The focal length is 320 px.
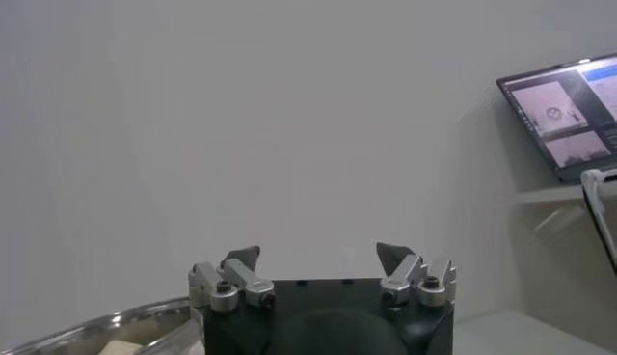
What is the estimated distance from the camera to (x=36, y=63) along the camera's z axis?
620mm

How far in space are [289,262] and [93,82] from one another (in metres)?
0.528

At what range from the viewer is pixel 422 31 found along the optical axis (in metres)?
0.669

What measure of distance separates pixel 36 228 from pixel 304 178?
53.5 cm

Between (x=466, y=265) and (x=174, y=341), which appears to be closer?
(x=174, y=341)

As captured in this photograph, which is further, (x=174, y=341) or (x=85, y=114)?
(x=85, y=114)

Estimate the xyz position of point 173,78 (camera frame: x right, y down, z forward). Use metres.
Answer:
(-0.275, -0.209, 0.632)

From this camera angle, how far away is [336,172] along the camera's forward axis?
0.646 metres

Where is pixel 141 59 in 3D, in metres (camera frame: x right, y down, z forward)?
(-0.339, -0.247, 0.630)

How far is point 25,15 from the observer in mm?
618

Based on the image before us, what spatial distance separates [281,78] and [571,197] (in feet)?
1.804

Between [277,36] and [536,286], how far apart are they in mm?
741

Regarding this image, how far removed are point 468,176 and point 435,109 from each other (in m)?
0.154

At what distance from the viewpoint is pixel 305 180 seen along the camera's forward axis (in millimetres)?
643

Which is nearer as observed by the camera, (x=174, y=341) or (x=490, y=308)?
(x=174, y=341)

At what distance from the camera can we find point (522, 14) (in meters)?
0.690

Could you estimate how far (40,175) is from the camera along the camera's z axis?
62.2 cm

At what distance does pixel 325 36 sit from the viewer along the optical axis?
2.144ft

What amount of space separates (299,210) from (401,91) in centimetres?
32.6

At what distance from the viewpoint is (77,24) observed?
0.623 metres

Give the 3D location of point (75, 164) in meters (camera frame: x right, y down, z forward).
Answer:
(-0.468, -0.037, 0.627)
